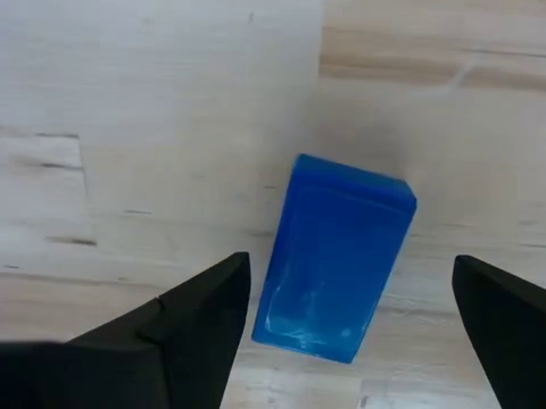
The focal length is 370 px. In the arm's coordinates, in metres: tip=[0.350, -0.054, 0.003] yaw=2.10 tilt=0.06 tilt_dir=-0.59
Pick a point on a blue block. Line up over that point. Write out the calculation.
Blue block: pixel (333, 260)
Spot straight below the gripper: (353, 268)
Gap right in the picture ≈ -0.007 m
Gap up in the picture ≈ 0.003 m
Picture right, in the arm's axes = (cos(yaw), sin(yaw)) = (cos(2.10), sin(2.10)) = (-0.505, 0.863)
Picture up, in the arm's axes = (-sin(yaw), cos(yaw)) = (-0.863, -0.505)
Move = gap right · picture right + gap up · picture up = -0.007 · (-0.505, 0.863) + 0.003 · (-0.863, -0.505) = (0.001, -0.008) m
Target = tip + move = (0.350, -0.054) + (0.001, -0.008) = (0.351, -0.062) m
Length of the move = √(0.001² + (-0.008)²) = 0.008 m
Lined up before the move (within 0.02 m)? 0.008 < 0.02, so yes
